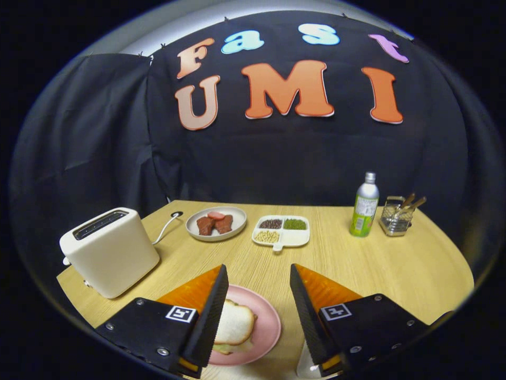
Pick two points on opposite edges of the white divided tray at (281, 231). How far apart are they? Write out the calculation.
True size ≈ 16.8 cm
Edge pixels: (252, 233), (310, 233)
Size in pixels = 310 − 252 = 58 px
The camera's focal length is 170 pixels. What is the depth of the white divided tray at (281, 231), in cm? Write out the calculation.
Distance = focal length × true size / size in pixels = 170 × 16.8 / 58 = 49.2 cm
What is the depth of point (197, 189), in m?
1.01
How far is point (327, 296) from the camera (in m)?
0.09
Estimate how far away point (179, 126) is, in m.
0.86
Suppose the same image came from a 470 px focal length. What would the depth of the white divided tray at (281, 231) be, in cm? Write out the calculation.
Distance = focal length × true size / size in pixels = 470 × 16.8 / 58 = 136.1 cm
